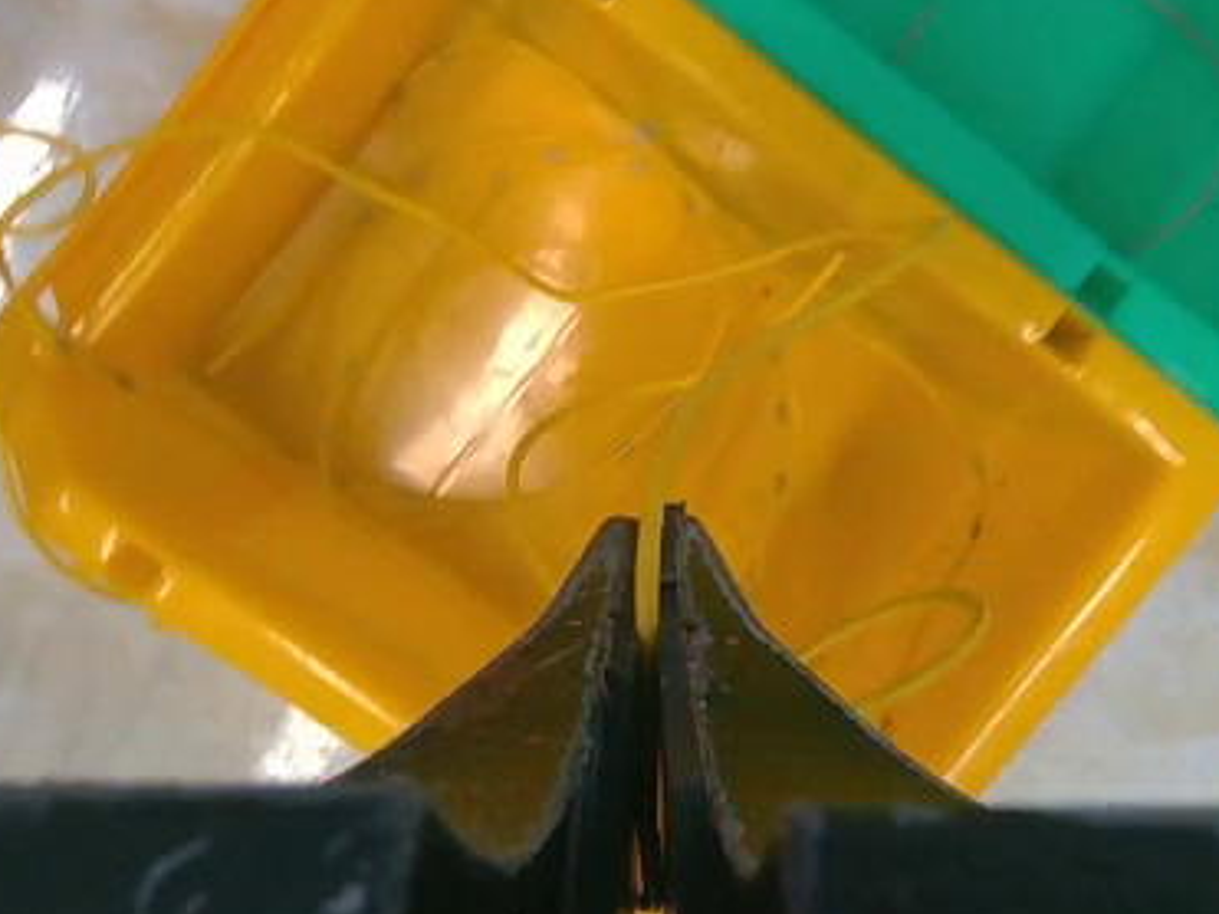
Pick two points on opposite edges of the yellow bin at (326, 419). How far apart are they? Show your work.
Actual size ≈ 17.8 cm
Opposite edges: (174, 113), (998, 772)
Apparent size = √((998 - 174)² + (772 - 113)²) = 1055 px
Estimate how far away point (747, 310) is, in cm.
26.8
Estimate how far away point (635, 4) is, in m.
0.189
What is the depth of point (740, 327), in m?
0.268
